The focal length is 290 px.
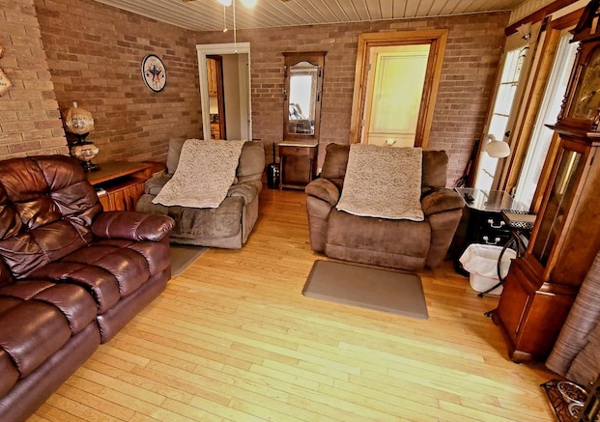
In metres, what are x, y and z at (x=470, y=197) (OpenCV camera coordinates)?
(1.52, -0.12, 2.65)

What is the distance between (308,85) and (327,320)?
3.64m

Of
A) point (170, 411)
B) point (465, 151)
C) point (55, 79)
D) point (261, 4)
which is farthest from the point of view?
point (465, 151)

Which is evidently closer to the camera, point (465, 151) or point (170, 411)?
point (170, 411)

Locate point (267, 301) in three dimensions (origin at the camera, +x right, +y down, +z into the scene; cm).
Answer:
(-24, 66, 213)

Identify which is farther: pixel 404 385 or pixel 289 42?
pixel 289 42

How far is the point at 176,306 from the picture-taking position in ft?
6.74

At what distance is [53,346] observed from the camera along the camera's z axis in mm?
1289

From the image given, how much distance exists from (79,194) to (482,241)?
10.3 ft

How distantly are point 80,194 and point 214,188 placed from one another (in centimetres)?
110

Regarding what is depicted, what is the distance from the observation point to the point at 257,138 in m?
4.93

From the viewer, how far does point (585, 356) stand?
4.72 feet

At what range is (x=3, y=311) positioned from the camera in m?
1.30

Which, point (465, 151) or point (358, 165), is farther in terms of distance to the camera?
point (465, 151)

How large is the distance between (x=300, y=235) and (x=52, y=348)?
87.2 inches

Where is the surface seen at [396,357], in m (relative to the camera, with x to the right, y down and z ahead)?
(0.55, 0.84, 1.69)

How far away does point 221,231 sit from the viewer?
105 inches

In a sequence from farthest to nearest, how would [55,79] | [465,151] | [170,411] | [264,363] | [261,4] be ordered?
[465,151] > [261,4] > [55,79] > [264,363] > [170,411]

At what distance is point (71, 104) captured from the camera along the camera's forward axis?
2902 millimetres

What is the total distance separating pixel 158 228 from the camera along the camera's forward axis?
6.48ft

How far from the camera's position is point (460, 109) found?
3943mm

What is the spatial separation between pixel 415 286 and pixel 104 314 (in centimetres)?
213

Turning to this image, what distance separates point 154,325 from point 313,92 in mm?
3811
